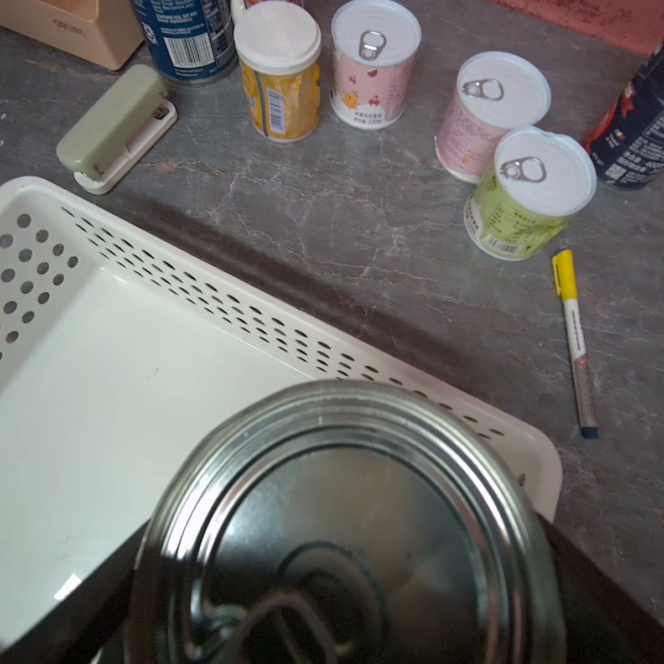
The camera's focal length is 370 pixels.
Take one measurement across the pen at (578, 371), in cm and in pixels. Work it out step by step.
Real size ≈ 13.9 cm
Edges: (561, 252), (589, 438)
Apparent size = √((589 − 561)² + (438 − 252)²) = 188 px
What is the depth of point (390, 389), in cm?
8.4
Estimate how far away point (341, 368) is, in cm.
22.6
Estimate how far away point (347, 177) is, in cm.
33.5
